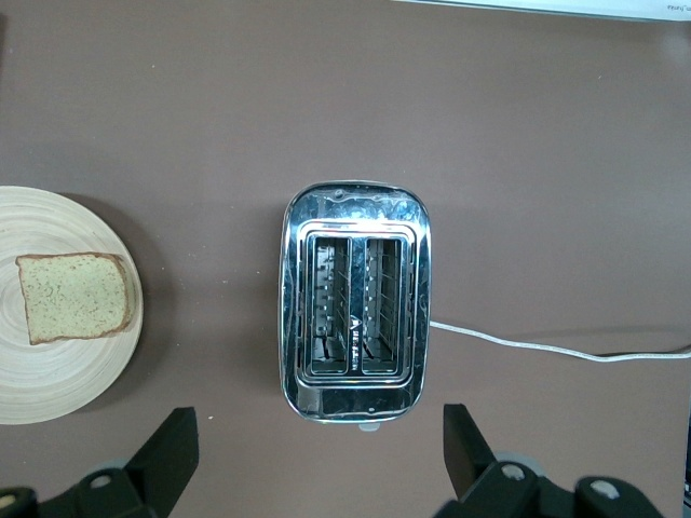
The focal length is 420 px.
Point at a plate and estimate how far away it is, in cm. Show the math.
Location: (49, 380)
Edges: (71, 200), (71, 411)
Apparent size = 411 - 200 = 211 px
Real size ~ 27.8 cm
Distance from the camera = focal length * real size / apparent size = 420 * 27.8 / 211 = 55.3 cm
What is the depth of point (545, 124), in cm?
61.7
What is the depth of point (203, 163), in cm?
57.5
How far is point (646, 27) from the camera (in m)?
0.62
